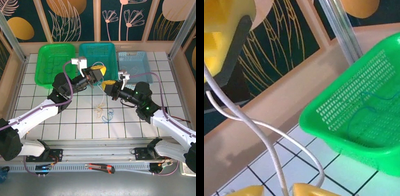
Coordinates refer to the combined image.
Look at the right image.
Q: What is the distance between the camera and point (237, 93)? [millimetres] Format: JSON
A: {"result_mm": 135}
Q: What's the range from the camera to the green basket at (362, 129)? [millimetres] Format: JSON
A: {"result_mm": 616}
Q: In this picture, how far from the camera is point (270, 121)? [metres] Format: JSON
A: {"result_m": 0.811}
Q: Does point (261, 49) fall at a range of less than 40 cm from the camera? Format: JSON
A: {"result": false}
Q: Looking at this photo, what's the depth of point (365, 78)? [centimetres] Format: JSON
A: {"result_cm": 67.7}
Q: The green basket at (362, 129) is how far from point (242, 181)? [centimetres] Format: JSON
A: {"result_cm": 31.1}
